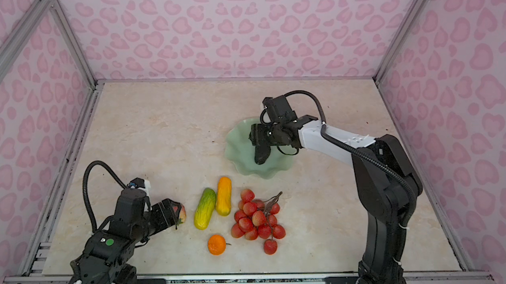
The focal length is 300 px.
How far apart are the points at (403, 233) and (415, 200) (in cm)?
7.0
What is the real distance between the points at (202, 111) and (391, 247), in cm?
72.9
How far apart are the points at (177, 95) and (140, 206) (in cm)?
59.7
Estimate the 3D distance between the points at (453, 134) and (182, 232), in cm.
85.6
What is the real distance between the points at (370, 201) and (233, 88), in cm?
75.0
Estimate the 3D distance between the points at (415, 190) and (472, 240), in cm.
51.2
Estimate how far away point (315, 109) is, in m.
1.142
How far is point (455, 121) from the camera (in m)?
0.891
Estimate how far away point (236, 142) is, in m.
1.004
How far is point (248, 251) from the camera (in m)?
0.817
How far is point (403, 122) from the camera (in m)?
1.130
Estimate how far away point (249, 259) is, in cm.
80.7
